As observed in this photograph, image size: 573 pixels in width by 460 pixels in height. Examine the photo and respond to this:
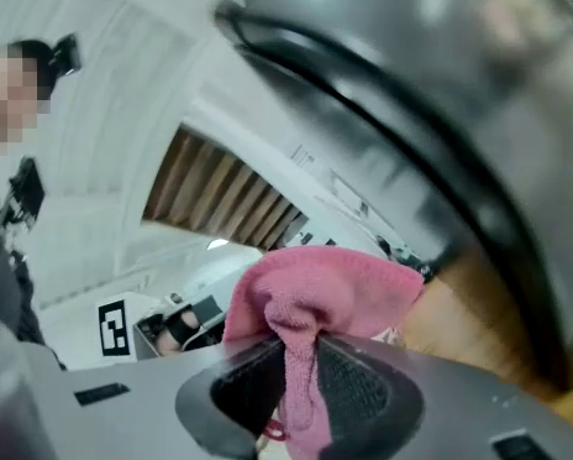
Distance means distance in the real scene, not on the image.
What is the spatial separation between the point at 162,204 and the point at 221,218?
2.559 feet

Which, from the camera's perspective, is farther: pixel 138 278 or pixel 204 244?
pixel 204 244

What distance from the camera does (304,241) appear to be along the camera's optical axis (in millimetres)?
1937

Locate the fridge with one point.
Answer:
[488,114]

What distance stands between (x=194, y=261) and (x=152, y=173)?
2529mm

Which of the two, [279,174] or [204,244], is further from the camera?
[204,244]

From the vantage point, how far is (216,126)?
1345 millimetres

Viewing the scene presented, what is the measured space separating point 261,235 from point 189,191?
133.0cm

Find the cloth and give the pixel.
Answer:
(321, 288)

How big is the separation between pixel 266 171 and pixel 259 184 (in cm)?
129.7

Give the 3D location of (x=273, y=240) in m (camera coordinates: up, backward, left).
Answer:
(-0.181, -3.236, 0.228)

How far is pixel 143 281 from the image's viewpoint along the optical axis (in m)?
2.55

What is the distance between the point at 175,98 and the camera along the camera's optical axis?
1258mm

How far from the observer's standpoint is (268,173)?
1.26 metres

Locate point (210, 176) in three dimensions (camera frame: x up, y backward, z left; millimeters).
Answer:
(670, -2221, 943)

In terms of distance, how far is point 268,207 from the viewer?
2.76 meters

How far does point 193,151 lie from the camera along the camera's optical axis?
6.159 feet

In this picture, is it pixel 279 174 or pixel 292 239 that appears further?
pixel 292 239

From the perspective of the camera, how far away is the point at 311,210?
1197mm
